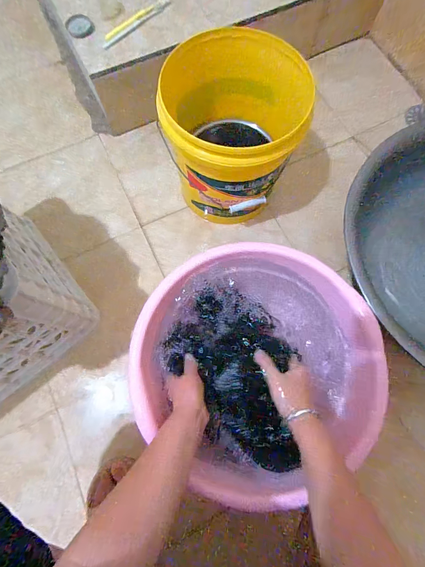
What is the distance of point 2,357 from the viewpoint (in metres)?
0.490

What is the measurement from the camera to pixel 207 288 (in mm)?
513

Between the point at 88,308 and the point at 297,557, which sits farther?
the point at 88,308

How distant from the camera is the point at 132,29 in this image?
0.680 metres

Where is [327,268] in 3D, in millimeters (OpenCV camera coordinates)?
(205, -26, 513)

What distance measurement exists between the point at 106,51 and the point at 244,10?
1.156ft

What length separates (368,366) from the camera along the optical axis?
46.3 centimetres

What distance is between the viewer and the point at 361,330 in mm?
476

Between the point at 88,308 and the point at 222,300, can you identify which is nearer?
the point at 222,300

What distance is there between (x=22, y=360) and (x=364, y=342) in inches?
24.23

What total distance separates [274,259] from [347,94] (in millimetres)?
706

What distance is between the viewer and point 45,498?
0.534 metres

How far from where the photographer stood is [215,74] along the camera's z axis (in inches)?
22.77

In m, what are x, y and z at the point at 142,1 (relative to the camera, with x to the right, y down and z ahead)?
(-0.171, -0.689, 0.700)

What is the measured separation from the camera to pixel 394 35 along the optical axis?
75.5cm

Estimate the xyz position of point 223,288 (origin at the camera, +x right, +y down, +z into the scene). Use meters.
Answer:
(0.020, 0.009, 0.513)

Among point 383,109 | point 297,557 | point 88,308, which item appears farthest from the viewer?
point 383,109

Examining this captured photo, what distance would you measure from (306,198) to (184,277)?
0.473 m

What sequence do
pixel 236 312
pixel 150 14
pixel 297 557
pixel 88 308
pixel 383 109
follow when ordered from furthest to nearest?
pixel 383 109 > pixel 150 14 > pixel 88 308 > pixel 236 312 > pixel 297 557

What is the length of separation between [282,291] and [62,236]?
1.880 ft

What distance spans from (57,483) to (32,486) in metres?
0.044

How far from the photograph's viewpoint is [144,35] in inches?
26.73

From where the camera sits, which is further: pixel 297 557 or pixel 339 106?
pixel 339 106
